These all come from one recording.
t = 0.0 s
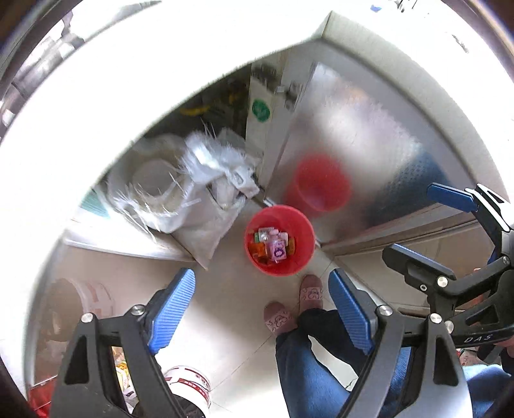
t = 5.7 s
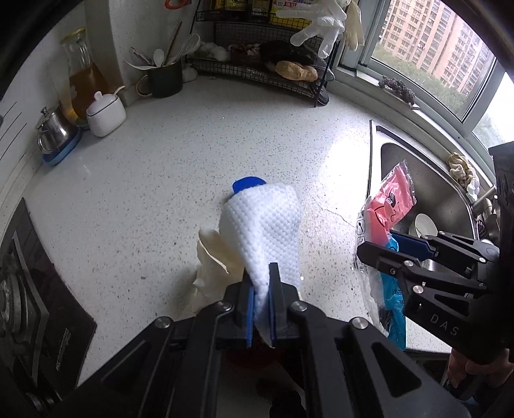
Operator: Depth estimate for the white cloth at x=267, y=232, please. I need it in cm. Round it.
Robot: Depth: 11 centimetres.
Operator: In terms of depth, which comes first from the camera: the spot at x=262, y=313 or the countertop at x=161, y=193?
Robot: The spot at x=262, y=313 sits closer.
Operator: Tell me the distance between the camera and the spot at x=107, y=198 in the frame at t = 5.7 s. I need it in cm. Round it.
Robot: 23 centimetres from the camera.
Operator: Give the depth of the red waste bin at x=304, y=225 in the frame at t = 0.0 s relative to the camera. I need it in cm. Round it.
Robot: I'd estimate 61 centimetres.
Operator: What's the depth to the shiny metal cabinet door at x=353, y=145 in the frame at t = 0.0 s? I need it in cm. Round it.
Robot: Close to 29 centimetres.
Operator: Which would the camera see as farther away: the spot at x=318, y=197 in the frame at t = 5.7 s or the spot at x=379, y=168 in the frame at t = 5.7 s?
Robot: That would be the spot at x=379, y=168 in the frame at t = 5.7 s.
